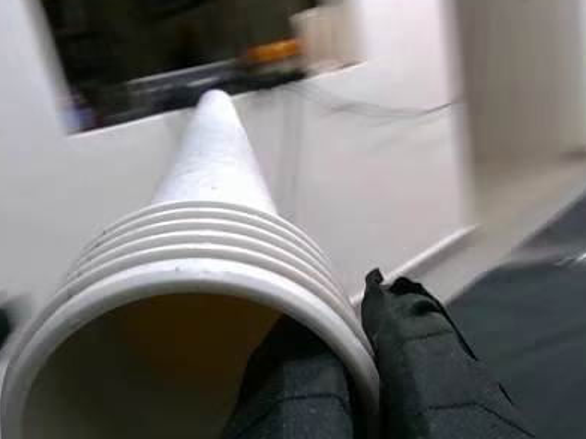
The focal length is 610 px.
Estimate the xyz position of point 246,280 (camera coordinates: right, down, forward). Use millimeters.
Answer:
(-5, 7, 70)

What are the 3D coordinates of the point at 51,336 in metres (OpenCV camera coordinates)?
(-0.027, 0.013, 0.068)

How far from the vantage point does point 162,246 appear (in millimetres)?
76

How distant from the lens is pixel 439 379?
2.65 inches

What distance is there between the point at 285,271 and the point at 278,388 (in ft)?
0.054

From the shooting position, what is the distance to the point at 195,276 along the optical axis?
6.9 cm

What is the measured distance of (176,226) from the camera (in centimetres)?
8.1

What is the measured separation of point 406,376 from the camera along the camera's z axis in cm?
6.8

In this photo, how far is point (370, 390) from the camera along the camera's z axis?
0.231 ft

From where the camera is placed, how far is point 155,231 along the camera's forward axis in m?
0.081

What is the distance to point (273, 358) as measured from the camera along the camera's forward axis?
0.225 feet

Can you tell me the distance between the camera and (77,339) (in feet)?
0.283

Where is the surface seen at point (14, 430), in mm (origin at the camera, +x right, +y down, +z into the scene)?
(-33, 25, 71)
